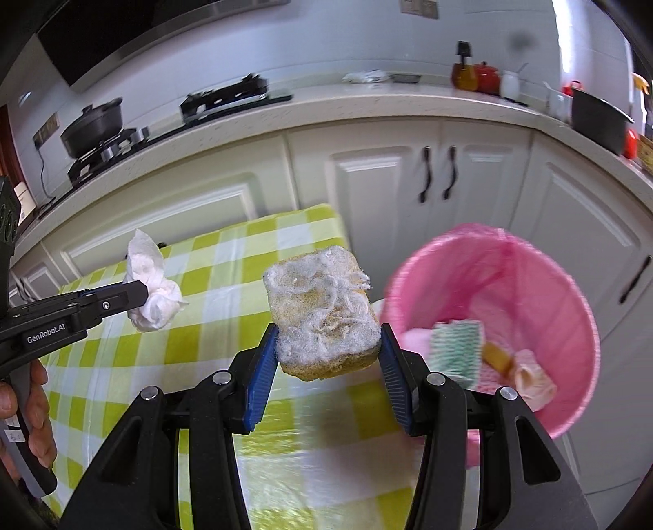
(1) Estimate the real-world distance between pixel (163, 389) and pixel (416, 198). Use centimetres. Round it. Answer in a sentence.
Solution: The distance of pixel (163, 389) from pixel (416, 198) is about 56 cm.
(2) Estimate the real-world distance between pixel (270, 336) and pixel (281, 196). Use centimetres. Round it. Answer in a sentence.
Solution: The distance of pixel (270, 336) from pixel (281, 196) is about 39 cm.
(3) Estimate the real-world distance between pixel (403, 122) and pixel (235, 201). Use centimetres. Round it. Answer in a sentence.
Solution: The distance of pixel (403, 122) from pixel (235, 201) is about 34 cm.
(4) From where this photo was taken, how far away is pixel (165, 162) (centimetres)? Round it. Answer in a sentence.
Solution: In camera coordinates, pixel (165, 162) has a depth of 32 cm.
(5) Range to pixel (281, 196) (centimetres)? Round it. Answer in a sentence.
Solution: Along the camera's viewing axis, pixel (281, 196) is 45 cm out.
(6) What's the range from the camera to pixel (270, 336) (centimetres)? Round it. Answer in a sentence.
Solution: The distance from the camera to pixel (270, 336) is 10 cm.
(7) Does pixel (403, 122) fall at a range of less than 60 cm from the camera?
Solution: Yes
